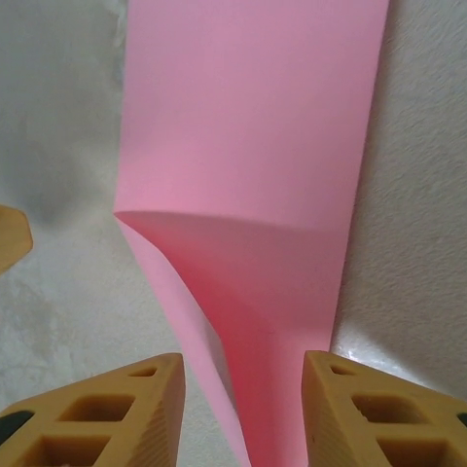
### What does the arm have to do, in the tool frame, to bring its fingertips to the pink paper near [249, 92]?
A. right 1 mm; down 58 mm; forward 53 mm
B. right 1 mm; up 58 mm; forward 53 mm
B

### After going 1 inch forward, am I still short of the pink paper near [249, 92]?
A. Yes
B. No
A

